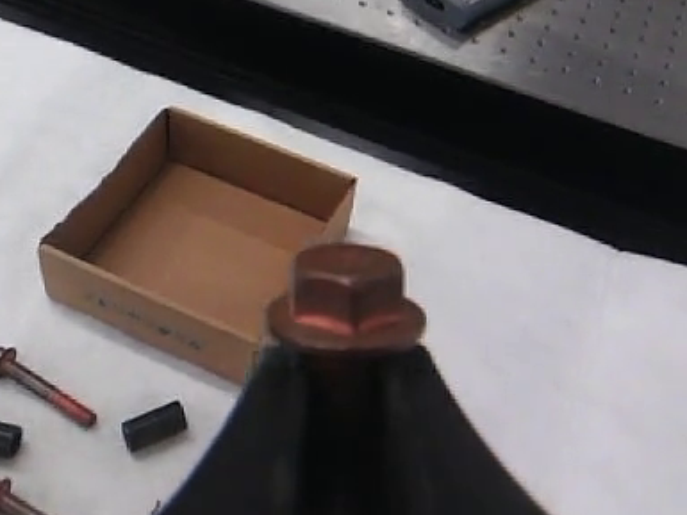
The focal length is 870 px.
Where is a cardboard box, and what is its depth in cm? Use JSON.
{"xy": [143, 303], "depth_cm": 52.6}
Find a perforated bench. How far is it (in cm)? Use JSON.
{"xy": [686, 18], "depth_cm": 76.6}
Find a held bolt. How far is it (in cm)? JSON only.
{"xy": [345, 294], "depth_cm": 9.9}
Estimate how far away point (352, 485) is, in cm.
10.2
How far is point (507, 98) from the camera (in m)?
0.679
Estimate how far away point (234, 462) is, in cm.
8.0
